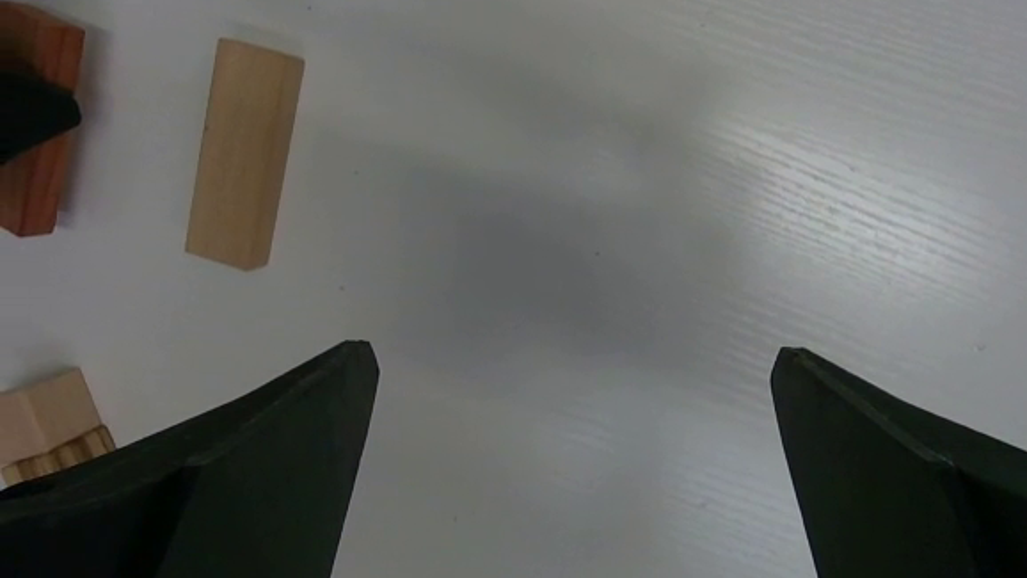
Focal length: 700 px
the plain tan cube at (254, 93) how wide
Give it in m. About 0.033 meters
how long is the plain tan cube at (254, 93) actually, not in the image
Give it in m. About 0.088 meters
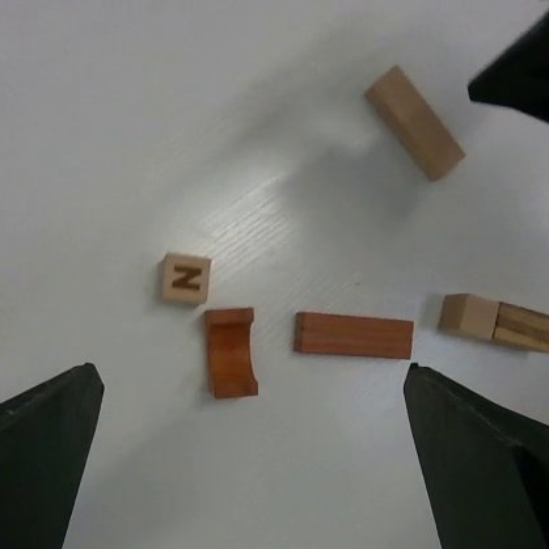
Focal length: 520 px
the small cube at (185, 284) how wide
Give it in m. About 0.029 meters
